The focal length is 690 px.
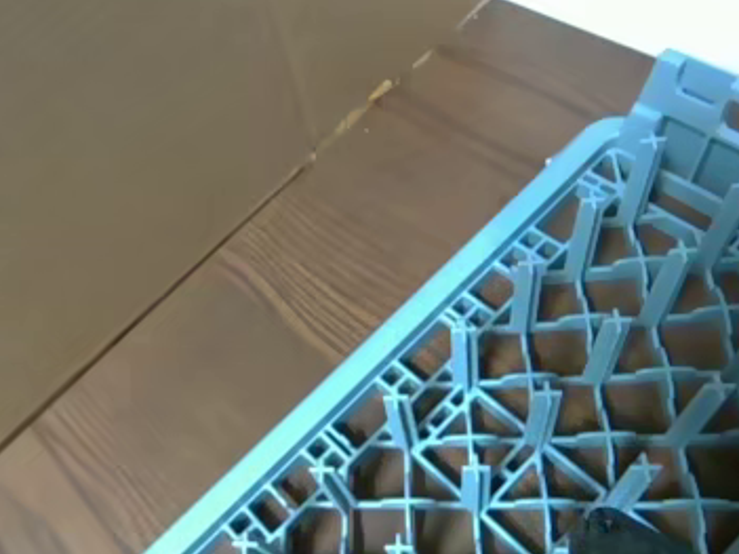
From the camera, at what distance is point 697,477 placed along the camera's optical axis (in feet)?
1.335

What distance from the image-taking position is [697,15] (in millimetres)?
539

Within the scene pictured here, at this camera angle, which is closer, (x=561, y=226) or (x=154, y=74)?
(x=154, y=74)

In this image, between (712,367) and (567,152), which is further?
(567,152)

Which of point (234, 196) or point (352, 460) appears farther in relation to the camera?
point (234, 196)

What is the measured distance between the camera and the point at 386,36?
1.851ft

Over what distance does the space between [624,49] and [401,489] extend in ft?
1.315

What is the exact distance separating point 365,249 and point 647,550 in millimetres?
445

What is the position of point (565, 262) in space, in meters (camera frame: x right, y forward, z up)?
(0.125, 0.476, 0.009)

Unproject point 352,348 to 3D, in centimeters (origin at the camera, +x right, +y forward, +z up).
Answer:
(-1.3, 48.1, -5.0)

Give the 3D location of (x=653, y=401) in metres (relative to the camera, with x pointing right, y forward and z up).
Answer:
(0.164, 0.432, -0.074)

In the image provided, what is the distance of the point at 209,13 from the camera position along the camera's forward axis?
41.6 centimetres

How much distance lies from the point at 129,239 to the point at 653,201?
1.183 feet

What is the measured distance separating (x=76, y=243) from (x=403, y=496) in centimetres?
26.4

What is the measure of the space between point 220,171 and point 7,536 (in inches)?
11.87

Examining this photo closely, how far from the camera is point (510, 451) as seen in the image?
16.68 inches

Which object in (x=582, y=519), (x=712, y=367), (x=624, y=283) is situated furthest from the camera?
(x=624, y=283)

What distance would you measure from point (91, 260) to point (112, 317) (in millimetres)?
63

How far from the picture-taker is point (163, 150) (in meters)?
0.445

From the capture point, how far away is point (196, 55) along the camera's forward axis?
0.426 meters

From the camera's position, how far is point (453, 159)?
558 millimetres

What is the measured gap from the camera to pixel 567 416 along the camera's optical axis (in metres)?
0.434

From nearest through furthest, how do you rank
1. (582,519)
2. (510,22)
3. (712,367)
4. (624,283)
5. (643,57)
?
1. (582,519)
2. (712,367)
3. (624,283)
4. (643,57)
5. (510,22)
